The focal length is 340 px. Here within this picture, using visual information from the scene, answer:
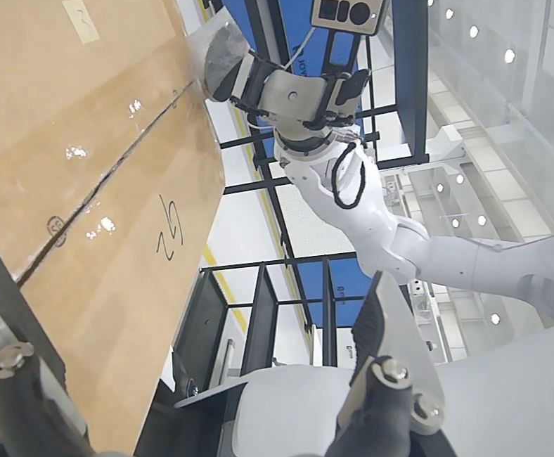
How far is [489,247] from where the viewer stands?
1.942 ft

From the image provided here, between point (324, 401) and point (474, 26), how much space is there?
20.789ft

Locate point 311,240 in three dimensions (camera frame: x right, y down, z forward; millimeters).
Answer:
(382, 146, 4015)

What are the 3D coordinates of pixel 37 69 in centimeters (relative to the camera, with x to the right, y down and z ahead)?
(-10.4, -7.1, 13.5)

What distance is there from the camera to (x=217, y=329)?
6.470 feet

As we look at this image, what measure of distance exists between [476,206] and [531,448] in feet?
16.902

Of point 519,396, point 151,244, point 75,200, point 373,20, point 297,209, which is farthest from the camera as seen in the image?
point 297,209

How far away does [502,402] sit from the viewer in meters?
0.400

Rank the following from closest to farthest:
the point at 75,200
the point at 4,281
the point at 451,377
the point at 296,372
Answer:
the point at 4,281 < the point at 75,200 < the point at 451,377 < the point at 296,372

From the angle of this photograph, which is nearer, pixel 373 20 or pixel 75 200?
pixel 75 200

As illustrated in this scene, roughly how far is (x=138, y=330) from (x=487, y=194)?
5.377m

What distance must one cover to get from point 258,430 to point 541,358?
15.13 inches

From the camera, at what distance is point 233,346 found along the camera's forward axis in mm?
2140

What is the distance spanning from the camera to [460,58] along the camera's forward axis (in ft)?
18.728

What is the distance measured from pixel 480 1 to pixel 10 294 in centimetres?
657.5

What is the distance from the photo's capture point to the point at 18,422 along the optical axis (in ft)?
0.175

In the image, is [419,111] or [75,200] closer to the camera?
[75,200]

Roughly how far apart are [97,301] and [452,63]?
6.737 m

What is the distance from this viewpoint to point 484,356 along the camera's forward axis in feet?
1.531

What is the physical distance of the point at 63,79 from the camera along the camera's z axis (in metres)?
0.151

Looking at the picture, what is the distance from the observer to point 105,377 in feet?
0.490

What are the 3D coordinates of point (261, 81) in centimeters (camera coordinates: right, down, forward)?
(-1.5, -13.6, 32.8)

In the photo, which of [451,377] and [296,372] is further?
[296,372]
